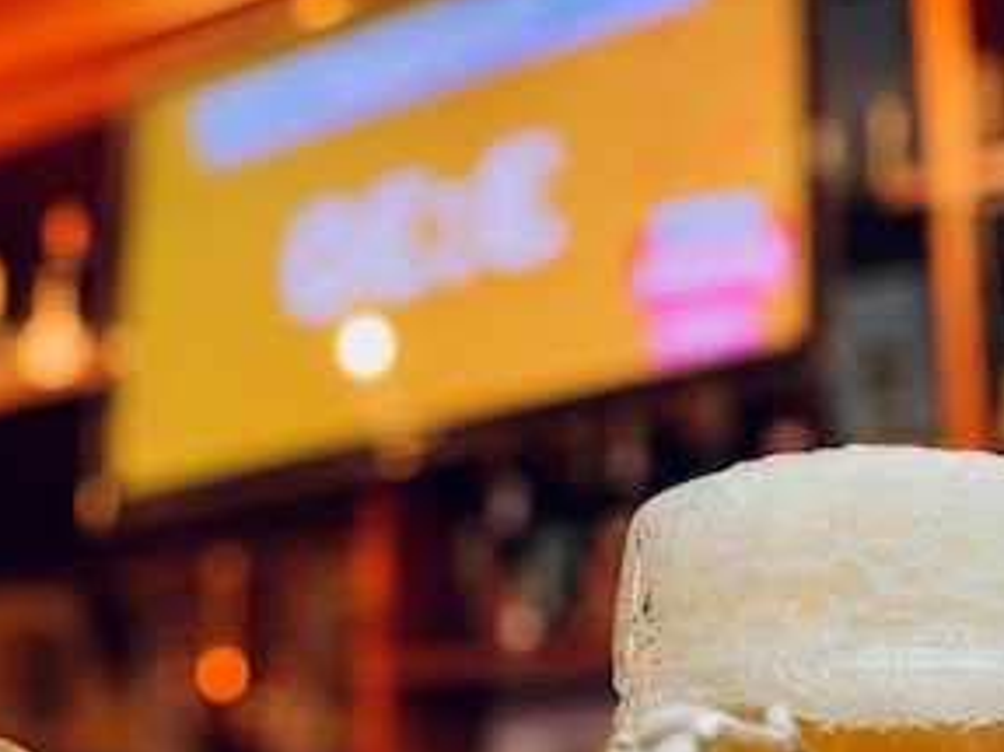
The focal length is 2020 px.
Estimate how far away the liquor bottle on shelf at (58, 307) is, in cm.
339.0
